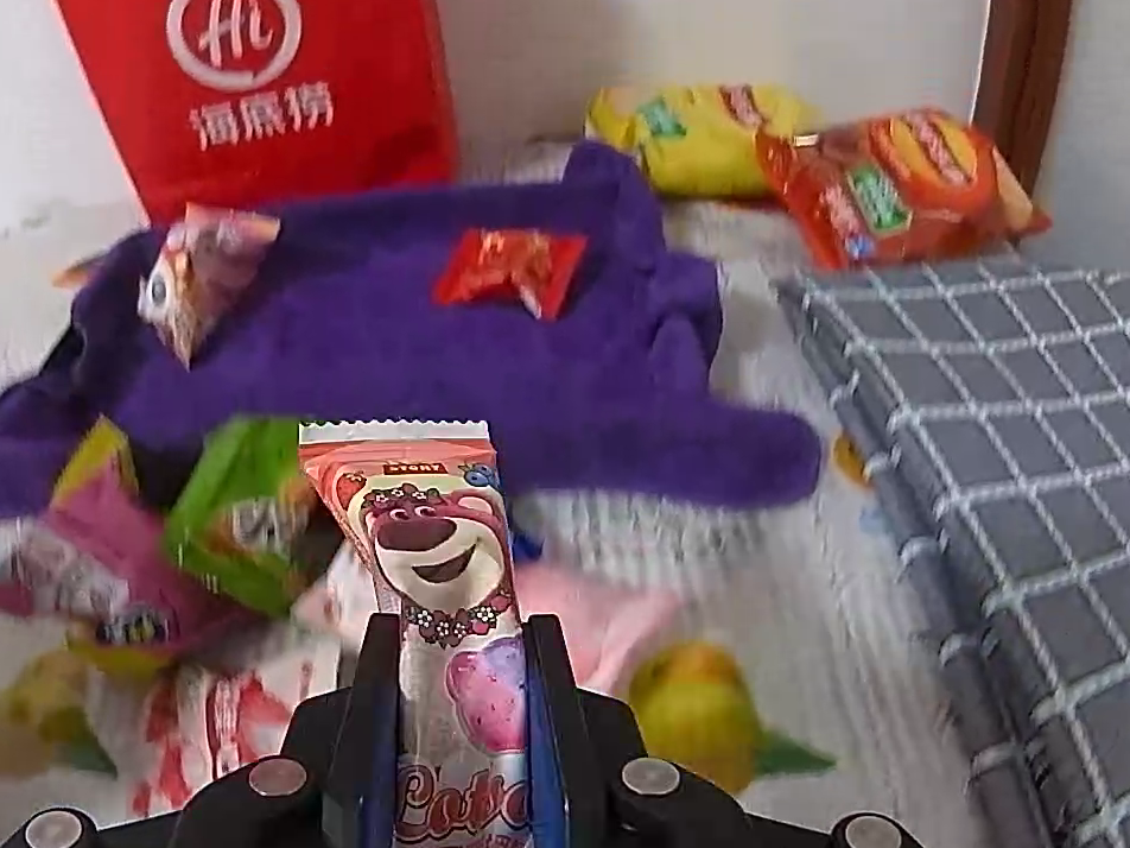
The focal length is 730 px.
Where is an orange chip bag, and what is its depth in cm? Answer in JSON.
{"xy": [894, 185], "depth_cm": 35.4}
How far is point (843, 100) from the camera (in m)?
0.50
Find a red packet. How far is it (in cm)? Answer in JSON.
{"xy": [492, 265], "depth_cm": 37.4}
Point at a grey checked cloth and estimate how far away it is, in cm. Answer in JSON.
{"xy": [1039, 421], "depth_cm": 24.7}
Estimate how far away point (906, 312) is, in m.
0.30
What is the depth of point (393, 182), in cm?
46.2
